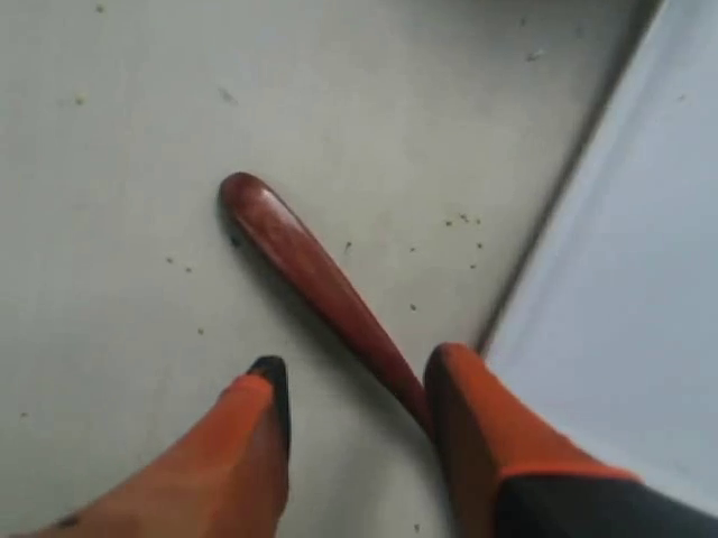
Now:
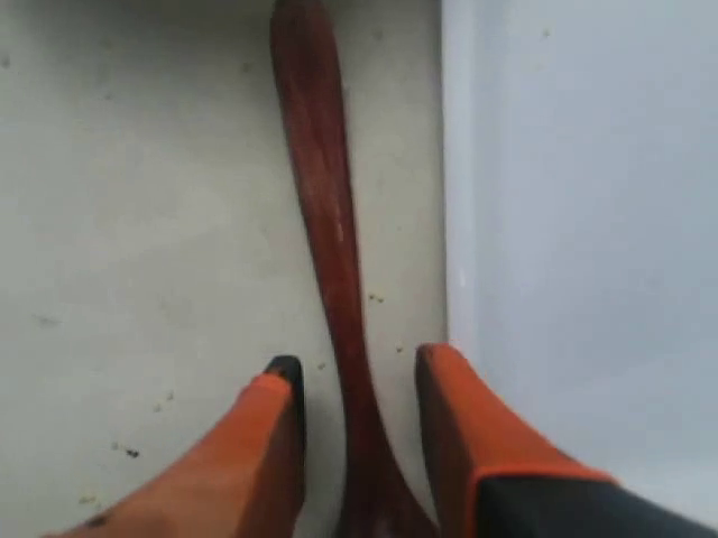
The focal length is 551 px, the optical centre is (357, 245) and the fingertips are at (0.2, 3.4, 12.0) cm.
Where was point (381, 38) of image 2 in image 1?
[579, 34]
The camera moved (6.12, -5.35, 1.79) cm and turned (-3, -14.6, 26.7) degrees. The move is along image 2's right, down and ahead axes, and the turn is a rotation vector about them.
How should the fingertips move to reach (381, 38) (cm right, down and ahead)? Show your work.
Same point in image 1: (579, 34)
Lens distortion: small
Corrected for the turn = (579, 34) rotated by (3, 14.6, -26.7) degrees = (615, -153)
Parallax in x = 615 - 381 = 234 px
Pixels from centre = 615 - 357 = 258 px
Depth = (focal length · move right - pixels from centre · move ahead) / parallax = (551 · 6.12 - 258 · 1.79) / 234 = (3372.12 - 461.82) / 234 = 2910.3 / 234 = 12.4 cm
Right of the camera = (x - centre x) · depth / focal length = (381 - 357) · 12.4 / 551 = 0.5 cm
Down from the camera = (y - centre y) · depth / focal length = (38 - 245) · 12.4 / 551 = -4.7 cm
Offset = (right, down, depth) - fingertips = (0.5, -4.7, 12.4) - (0.2, 3.4, 12.0) = (0.3, -8.1, 0.4) cm
Between the fingers? no
